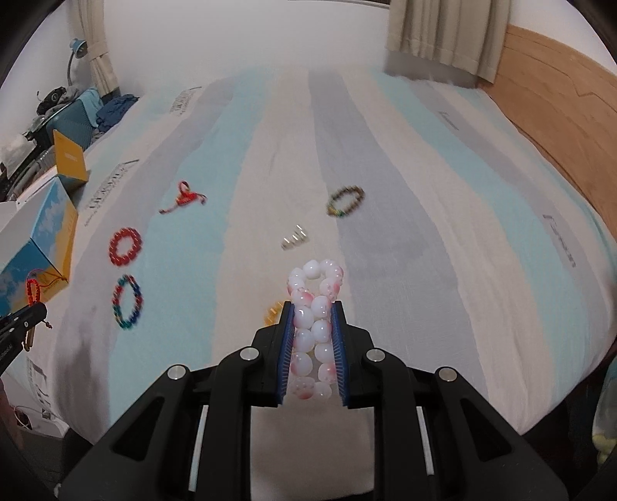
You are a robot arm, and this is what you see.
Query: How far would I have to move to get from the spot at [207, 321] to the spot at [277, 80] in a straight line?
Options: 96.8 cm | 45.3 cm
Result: 96.8 cm
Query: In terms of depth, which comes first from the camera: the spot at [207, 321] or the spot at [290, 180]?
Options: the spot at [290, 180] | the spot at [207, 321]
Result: the spot at [207, 321]
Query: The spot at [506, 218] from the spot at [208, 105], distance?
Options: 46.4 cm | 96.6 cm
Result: 96.6 cm
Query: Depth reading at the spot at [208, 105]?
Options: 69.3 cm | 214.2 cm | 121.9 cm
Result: 69.3 cm
